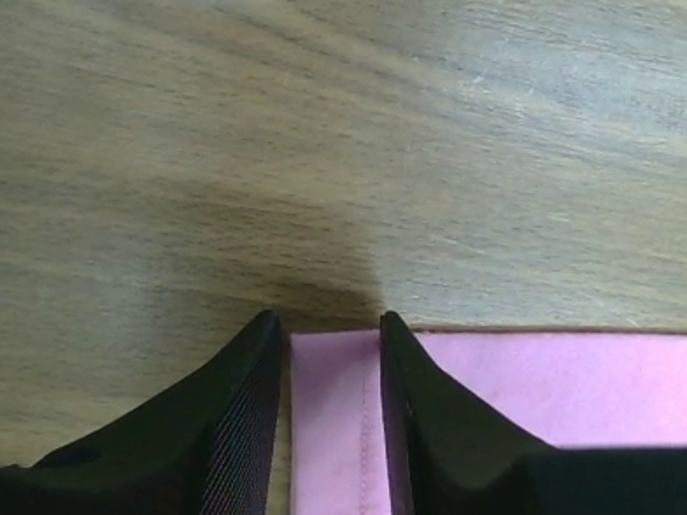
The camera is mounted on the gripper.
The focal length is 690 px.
**Please report the distance between the lens and pixel (205, 69). Use centimetres. Number only.**
13.8

**In three-dimensional space, how far apart are pixel (477, 135) and pixel (337, 70) (centimetres)? Number only.**
3.3

**Please report the distance between the lens and pixel (477, 135). Use centimetres. Number only.**
14.8

**Is pixel (337, 70) nearer the camera than pixel (589, 361), or is it the reverse?**
pixel (337, 70)

**How far away does pixel (113, 414) sit from the point where this was shot (centimetres)? Number only.**
15.7

**Let me know the depth of pixel (609, 372). Use centimetres. Number only.**
16.9

**Please report the distance between the lens and pixel (475, 333). Use centimetres. Number only.**
16.2

